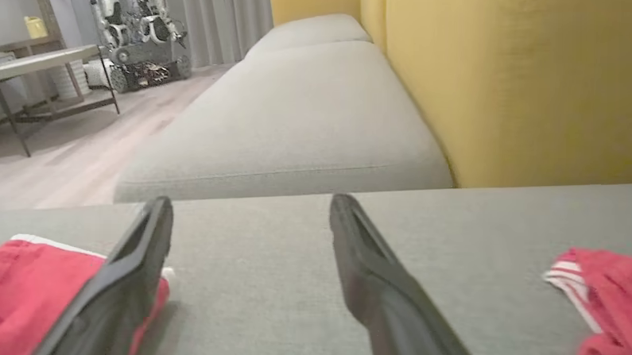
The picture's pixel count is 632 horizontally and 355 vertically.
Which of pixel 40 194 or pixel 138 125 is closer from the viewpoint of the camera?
pixel 40 194

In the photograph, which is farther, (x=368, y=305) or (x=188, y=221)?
(x=188, y=221)

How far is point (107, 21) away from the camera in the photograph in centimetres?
321.2

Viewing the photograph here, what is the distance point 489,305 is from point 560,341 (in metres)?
0.040

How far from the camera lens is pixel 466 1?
0.552 m

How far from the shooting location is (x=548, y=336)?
0.246 m

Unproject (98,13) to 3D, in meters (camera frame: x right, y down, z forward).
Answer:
(-1.910, -1.462, 3.189)

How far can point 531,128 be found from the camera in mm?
500

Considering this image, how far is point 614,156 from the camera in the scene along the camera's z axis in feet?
1.630

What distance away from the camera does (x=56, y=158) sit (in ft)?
5.795

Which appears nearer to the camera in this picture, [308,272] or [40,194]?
[308,272]

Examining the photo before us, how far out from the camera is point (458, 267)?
11.94 inches

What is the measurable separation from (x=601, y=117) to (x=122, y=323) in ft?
1.785

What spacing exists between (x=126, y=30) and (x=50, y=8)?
0.631 m

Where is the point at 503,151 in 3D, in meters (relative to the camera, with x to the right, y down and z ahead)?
(0.227, -0.032, 0.528)

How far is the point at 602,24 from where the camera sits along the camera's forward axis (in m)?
0.439

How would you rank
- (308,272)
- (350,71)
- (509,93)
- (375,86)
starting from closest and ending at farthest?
1. (308,272)
2. (509,93)
3. (375,86)
4. (350,71)

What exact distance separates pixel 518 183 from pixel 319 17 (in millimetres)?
2333

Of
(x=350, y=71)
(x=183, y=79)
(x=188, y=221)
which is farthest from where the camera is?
(x=183, y=79)

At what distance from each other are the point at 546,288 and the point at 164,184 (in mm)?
515

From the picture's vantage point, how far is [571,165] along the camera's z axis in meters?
0.507

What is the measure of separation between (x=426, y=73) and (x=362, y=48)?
0.596m

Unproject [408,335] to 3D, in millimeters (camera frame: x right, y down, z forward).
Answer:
(15, 27, 71)
